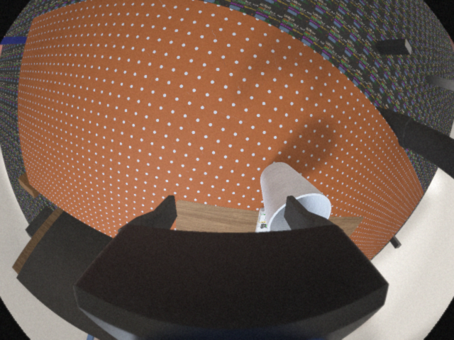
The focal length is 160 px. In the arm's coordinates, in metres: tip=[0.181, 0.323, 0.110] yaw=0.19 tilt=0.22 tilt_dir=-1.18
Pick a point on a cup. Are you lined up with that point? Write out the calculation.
Cup: pixel (284, 185)
Where the gripper would land: (226, 149)
Error right in the image ≈ 0.072 m
Error up in the image ≈ -0.019 m
Image right, in the arm's axes = (cos(yaw), sin(yaw)) = (cos(0.19), sin(0.19)) = (0.982, 0.189)
Image up, in the arm's axes = (-sin(yaw), cos(yaw)) = (-0.189, 0.982)
Move = error right * image right + error up * image up = 0.072 * (0.982, 0.189) + (-0.019) * (-0.189, 0.982) = (0.074, -0.005) m
Target = tip + move = (0.181, 0.323) + (0.074, -0.005) = (0.255, 0.318) m
Length of the move = sqrt(0.074^2 + (-0.005)^2) = 0.074 m
Lined up (within 0.02 m)? 0.074 >= 0.02, so no
